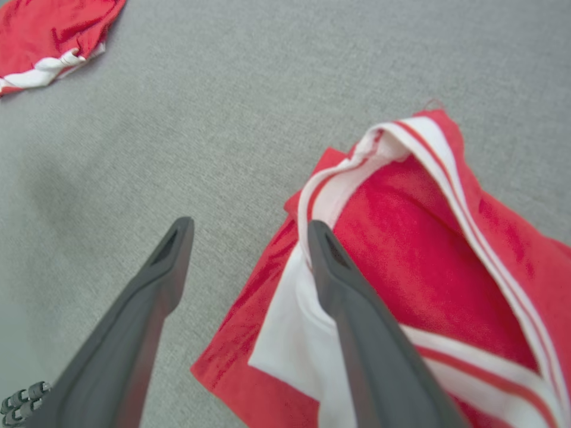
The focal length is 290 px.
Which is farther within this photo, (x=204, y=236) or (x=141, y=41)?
(x=141, y=41)

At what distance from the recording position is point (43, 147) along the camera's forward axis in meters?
0.269

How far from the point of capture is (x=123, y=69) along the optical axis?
0.885 ft

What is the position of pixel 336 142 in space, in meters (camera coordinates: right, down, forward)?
(0.031, -0.045, 0.184)

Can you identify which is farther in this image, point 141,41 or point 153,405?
point 141,41

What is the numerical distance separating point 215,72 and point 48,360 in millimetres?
259

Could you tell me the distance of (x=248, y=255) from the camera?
6.84 inches

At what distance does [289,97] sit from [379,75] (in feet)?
0.196

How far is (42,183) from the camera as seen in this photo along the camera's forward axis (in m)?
0.253

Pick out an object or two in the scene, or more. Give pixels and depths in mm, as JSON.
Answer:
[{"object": "garment", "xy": [409, 238], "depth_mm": 127}]

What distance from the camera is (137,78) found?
258 millimetres

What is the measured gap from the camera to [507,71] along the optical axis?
0.179m

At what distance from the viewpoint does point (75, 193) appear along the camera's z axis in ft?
0.765

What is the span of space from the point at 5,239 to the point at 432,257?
355mm

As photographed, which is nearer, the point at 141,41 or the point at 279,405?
the point at 279,405

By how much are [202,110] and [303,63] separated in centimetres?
8.4

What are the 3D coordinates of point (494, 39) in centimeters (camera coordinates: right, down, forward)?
(13.2, -11.0, 19.1)

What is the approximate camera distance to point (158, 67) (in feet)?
0.840
